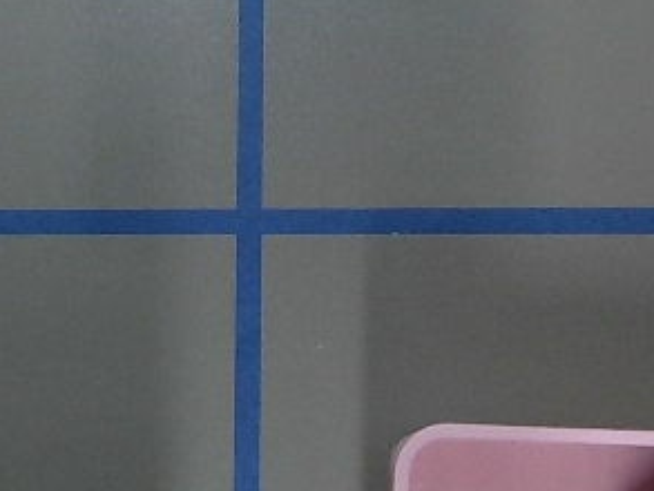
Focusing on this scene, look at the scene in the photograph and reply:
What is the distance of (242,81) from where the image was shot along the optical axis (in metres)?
0.41

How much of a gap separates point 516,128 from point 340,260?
0.09 metres

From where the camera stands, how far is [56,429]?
390 millimetres

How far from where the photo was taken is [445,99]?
409 mm

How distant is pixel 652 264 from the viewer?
1.331ft

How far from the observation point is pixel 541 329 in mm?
401

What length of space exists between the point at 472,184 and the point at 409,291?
1.89 inches

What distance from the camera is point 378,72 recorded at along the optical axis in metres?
0.41

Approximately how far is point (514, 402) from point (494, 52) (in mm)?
135

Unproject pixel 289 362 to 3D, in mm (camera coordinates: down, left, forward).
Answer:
(45, 15, 396)

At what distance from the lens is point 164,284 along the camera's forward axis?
15.64 inches

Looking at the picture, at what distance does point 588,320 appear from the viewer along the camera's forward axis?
402mm

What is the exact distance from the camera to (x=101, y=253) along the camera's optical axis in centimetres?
39.7

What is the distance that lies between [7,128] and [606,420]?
25.6 cm

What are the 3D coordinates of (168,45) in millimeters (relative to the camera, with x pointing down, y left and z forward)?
(-80, 63, 407)

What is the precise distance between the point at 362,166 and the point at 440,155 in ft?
0.10

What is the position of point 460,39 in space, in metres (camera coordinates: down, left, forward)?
(-0.081, -0.052, 0.412)

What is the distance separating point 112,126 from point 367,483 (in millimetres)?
169
